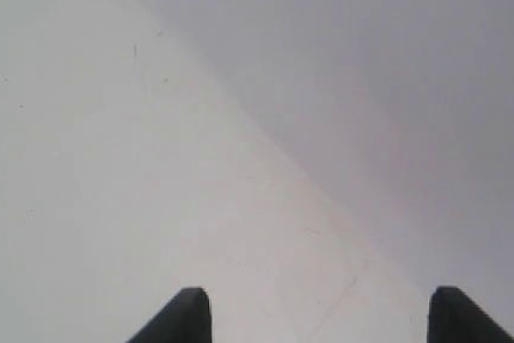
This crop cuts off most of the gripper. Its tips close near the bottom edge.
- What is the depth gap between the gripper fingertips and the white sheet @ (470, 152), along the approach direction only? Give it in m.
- 0.085m.
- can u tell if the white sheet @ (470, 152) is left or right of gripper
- Right.
